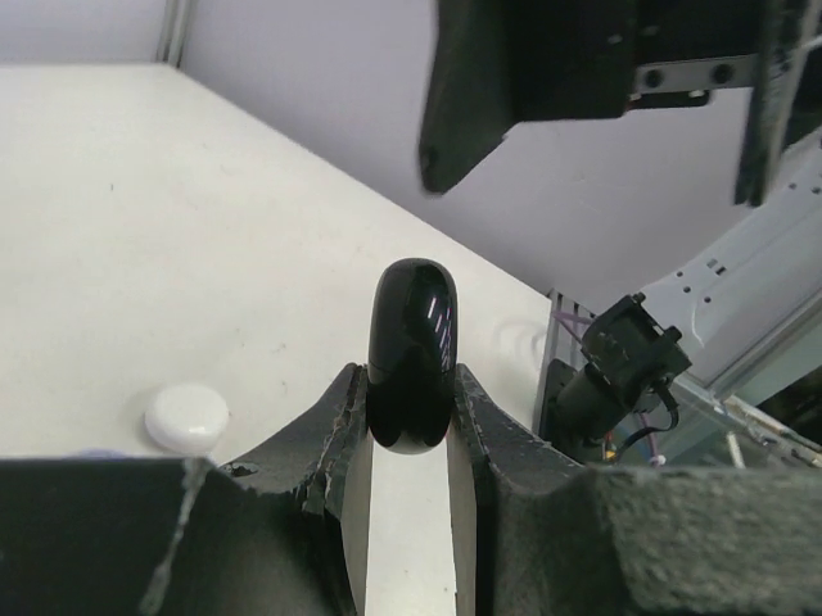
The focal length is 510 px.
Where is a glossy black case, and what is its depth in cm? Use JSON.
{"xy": [411, 353], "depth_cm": 11.0}
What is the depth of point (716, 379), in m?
0.766
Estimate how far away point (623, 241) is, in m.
0.735
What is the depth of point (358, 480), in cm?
10.3
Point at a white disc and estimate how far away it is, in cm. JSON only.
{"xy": [188, 417], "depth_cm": 31.1}
